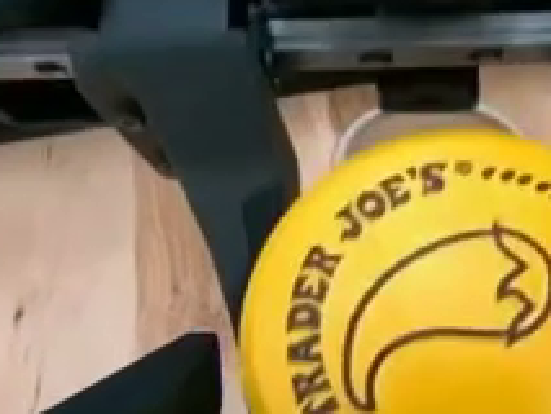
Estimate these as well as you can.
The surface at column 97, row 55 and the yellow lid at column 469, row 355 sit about 0.079 meters from each other.
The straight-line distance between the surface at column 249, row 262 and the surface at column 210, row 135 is 0.021 meters.
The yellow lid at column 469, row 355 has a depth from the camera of 0.083 meters.
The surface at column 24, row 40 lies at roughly 0.148 meters from the camera.
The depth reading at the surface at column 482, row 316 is 0.084 meters.
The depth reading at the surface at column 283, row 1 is 0.146 meters.
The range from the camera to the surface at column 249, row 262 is 0.136 meters.
